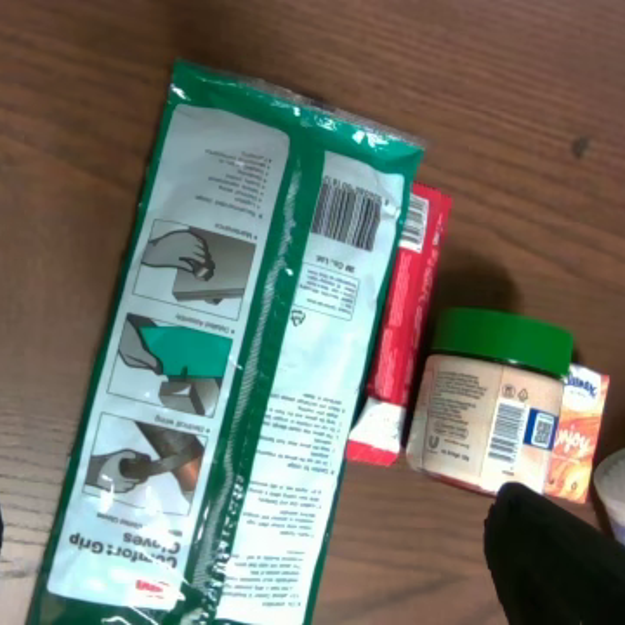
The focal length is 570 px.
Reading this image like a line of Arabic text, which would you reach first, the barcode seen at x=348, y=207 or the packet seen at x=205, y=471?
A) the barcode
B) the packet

A)

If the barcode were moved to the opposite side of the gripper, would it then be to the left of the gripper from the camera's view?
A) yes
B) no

A)

